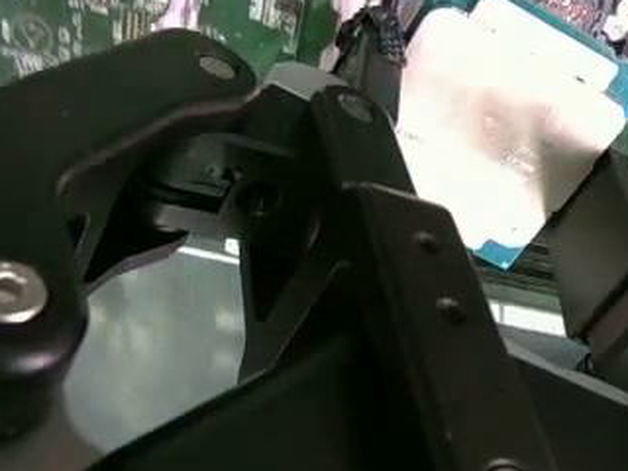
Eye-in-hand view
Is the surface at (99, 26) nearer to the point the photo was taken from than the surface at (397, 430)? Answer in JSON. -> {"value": false}
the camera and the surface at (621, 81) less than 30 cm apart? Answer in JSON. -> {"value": true}
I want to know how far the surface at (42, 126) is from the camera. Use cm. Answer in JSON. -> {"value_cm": 8.6}
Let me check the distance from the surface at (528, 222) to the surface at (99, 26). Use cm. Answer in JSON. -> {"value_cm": 14.6}
